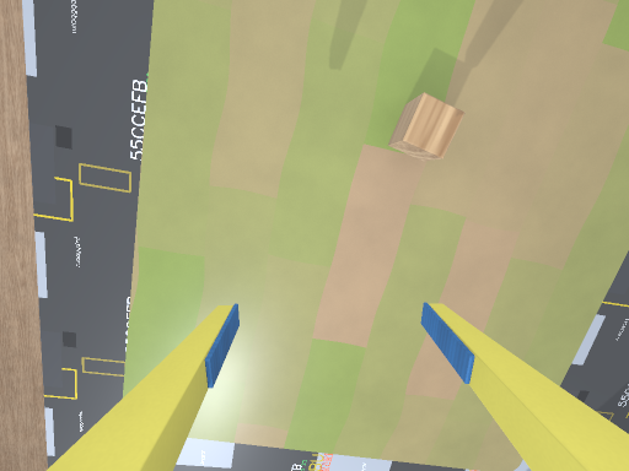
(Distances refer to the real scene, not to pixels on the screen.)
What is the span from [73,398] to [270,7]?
34.2 cm

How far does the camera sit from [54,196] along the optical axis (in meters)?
0.18

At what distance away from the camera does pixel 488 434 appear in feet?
0.85

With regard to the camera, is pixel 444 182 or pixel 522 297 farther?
pixel 522 297

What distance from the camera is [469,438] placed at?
0.26m

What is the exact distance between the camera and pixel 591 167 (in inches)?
7.97

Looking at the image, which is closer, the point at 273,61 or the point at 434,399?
the point at 273,61

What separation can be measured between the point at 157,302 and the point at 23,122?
1.25 metres

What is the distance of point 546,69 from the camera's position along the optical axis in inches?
7.24

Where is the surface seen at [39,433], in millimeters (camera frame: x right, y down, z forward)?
(-1305, 943, 1223)

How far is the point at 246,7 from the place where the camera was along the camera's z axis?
164mm

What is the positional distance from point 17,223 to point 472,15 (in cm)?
151.4

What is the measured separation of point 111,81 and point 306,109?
129 mm

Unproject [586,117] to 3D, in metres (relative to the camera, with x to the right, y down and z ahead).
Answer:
(0.204, -0.089, 0.193)

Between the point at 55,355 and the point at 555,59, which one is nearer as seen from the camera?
the point at 555,59

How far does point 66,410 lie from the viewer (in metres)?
0.22

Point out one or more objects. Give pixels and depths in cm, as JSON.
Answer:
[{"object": "block", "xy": [426, 128], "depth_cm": 15.9}]

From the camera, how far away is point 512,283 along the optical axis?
222 millimetres
